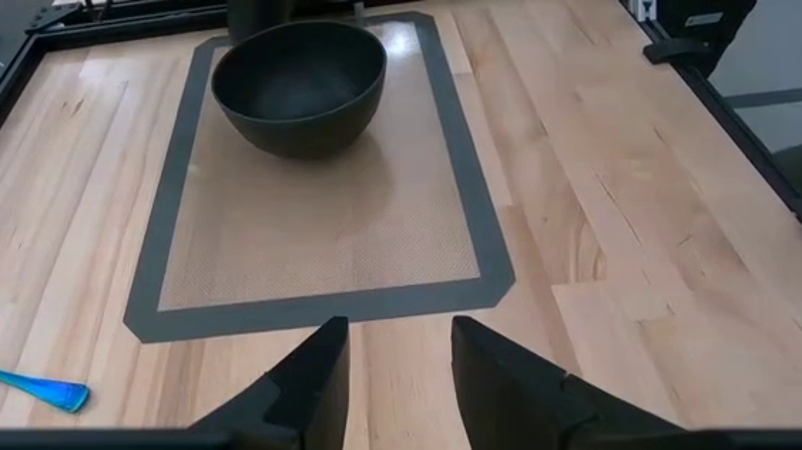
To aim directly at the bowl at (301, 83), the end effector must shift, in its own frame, up.
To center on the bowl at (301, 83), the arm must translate left.
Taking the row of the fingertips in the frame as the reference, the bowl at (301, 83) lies above it.
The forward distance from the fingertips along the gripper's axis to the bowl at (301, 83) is 38.9 centimetres.
